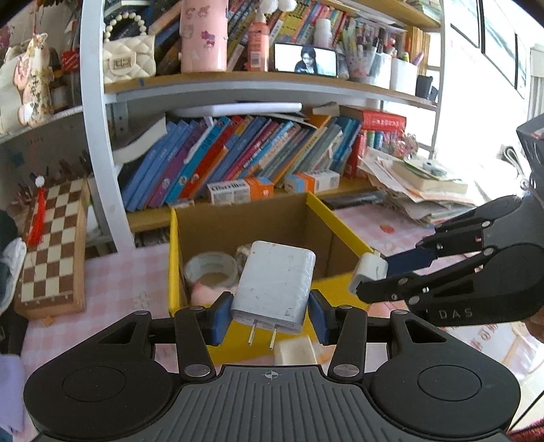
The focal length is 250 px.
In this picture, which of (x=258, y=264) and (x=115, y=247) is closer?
(x=258, y=264)

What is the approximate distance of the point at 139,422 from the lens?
0.038 m

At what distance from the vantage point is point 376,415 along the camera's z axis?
0.137 feet

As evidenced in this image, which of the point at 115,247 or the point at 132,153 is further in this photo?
the point at 115,247

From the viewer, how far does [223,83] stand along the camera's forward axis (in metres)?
0.494

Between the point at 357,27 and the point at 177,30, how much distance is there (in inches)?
16.72

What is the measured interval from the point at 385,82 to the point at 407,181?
26.6 centimetres

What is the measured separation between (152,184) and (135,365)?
0.533m

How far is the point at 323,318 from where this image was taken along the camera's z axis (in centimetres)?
10.2

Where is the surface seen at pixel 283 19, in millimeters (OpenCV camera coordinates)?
(25, -492, 425)

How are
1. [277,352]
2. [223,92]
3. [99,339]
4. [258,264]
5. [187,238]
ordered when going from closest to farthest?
[99,339], [258,264], [277,352], [187,238], [223,92]

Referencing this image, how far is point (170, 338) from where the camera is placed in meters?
0.086

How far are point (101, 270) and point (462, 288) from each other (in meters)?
0.535

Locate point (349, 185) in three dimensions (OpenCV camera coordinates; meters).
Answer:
(0.219, -0.140, 0.691)

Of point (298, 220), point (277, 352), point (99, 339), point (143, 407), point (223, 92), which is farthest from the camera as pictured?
point (223, 92)

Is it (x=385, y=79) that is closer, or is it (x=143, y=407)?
(x=143, y=407)

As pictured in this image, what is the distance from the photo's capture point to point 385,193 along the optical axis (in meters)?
0.719

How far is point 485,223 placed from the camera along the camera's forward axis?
5.32 inches

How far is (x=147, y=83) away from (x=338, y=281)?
0.427 metres

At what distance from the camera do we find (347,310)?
10.0 cm

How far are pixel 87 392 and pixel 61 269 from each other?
40.1 cm

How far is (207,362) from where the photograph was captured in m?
0.064

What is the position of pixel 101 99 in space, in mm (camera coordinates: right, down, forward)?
(-290, -229, 310)
